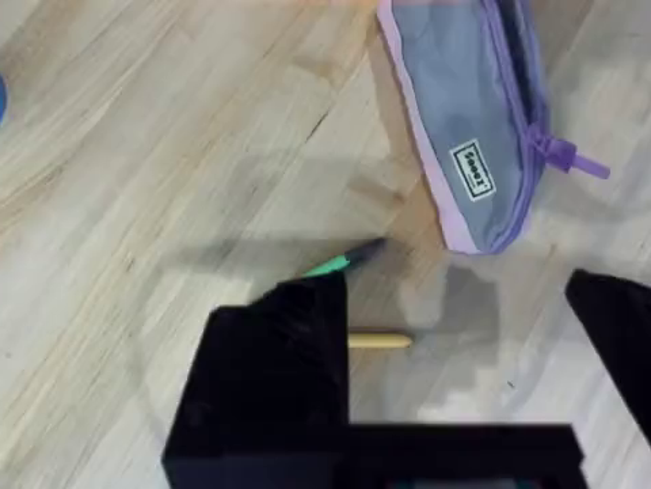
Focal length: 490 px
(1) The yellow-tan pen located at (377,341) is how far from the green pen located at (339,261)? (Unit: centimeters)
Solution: 6.6 centimeters
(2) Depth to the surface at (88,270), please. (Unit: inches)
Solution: 14.5 inches
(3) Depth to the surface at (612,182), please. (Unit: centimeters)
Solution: 39.9 centimeters
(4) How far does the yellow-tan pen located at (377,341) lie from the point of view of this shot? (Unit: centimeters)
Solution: 36.5 centimeters
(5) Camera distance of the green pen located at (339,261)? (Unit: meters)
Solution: 0.369 meters
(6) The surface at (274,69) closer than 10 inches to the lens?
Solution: no
